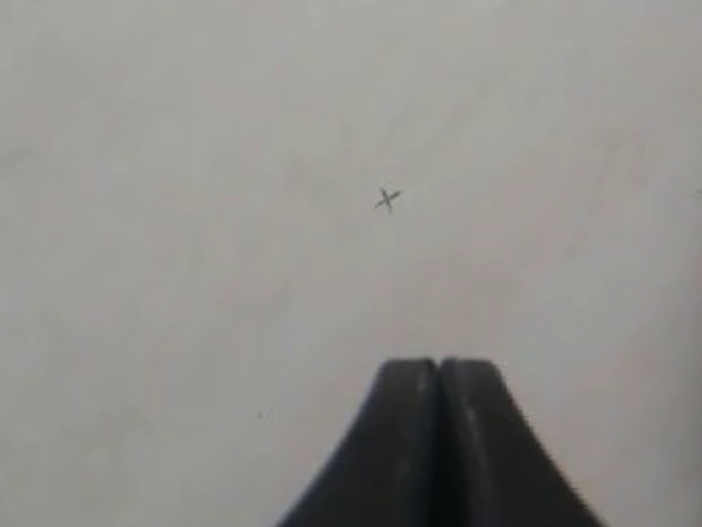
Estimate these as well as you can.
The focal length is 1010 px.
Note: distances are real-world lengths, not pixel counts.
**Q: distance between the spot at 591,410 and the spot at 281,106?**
The vector from the spot at 591,410 to the spot at 281,106 has a length of 15 centimeters.

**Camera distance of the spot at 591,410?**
Relative to the camera, the spot at 591,410 sits at a depth of 32 centimeters.

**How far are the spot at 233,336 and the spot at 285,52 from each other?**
The distance of the spot at 233,336 from the spot at 285,52 is about 10 centimeters.

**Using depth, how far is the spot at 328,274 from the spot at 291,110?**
The distance separating the spot at 328,274 and the spot at 291,110 is roughly 6 centimeters.

